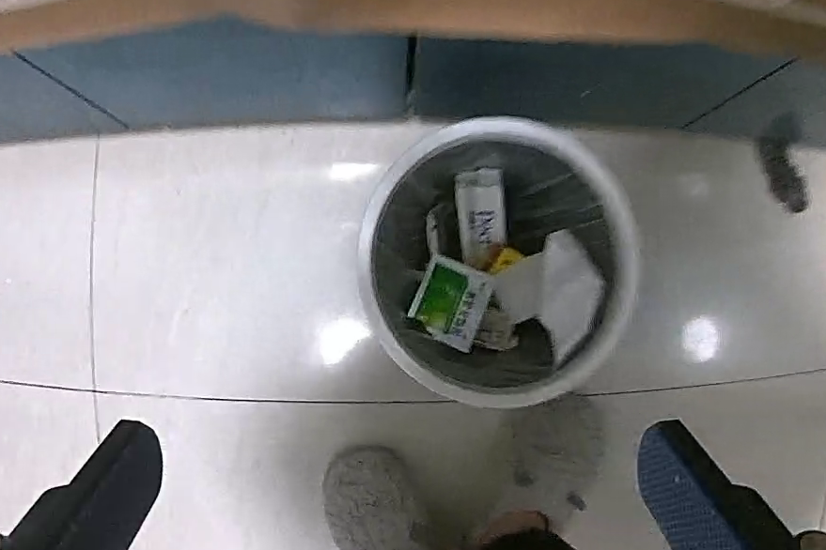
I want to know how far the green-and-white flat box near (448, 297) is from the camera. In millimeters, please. about 576 millimeters
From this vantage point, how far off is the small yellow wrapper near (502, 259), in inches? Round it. about 23 inches
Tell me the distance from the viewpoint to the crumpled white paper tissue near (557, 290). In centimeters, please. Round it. about 51 centimeters
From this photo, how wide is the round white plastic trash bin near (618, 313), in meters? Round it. about 0.24 meters
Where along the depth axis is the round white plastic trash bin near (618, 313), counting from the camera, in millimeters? about 471 millimeters
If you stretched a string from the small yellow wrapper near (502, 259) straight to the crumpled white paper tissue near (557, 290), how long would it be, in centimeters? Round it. about 8 centimeters
